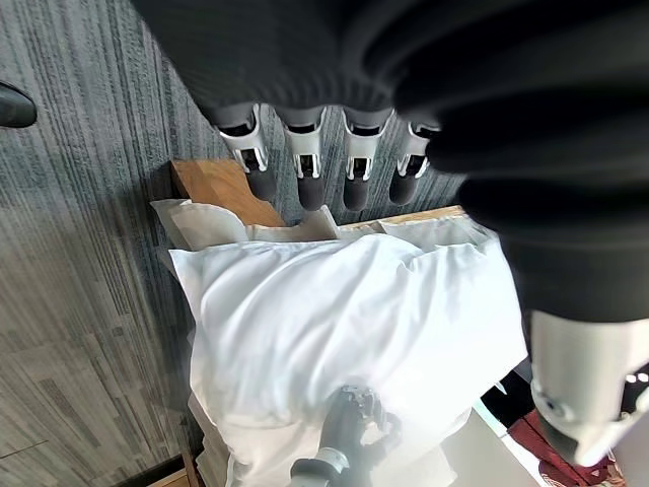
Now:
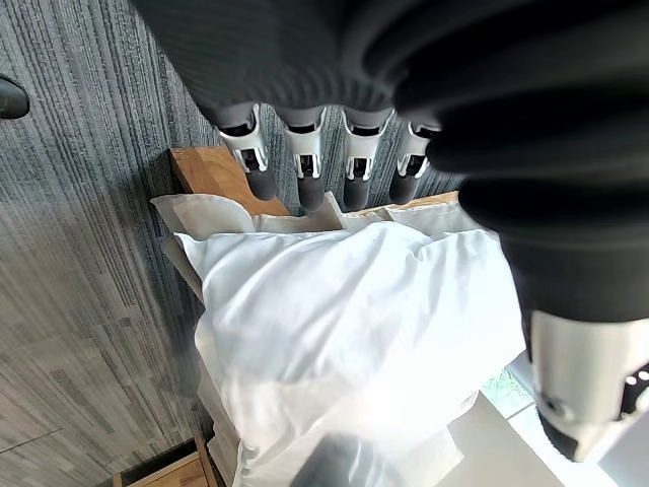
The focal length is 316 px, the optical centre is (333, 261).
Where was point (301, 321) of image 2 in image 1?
[295, 329]
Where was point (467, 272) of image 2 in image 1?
[458, 283]
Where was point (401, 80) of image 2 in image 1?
on the gripper
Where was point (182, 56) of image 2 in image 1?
on the gripper
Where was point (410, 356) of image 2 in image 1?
[401, 367]
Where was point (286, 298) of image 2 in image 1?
[281, 307]
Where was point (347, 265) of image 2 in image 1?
[341, 275]
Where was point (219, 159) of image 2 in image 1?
[219, 172]
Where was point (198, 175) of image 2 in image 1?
[197, 186]
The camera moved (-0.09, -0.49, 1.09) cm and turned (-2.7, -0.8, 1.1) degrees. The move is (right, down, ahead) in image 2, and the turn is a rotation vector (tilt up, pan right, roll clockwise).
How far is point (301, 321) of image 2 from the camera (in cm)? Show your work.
Same point in image 1: (295, 329)
Lens distortion: small
Corrected for the turn = (295, 329) rotated by (2.7, 0.8, -1.1) degrees = (301, 314)
Disparity in y = 314 - 321 = -7 px, too small to triangulate
Depth by eye: about 33.7 cm
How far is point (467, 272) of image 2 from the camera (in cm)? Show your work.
Same point in image 1: (458, 283)
Lens distortion: small
Corrected for the turn = (458, 283) rotated by (2.7, 0.8, -1.1) degrees = (463, 266)
Disparity in y = 266 - 272 = -6 px, too small to triangulate
Depth by eye: about 42.5 cm
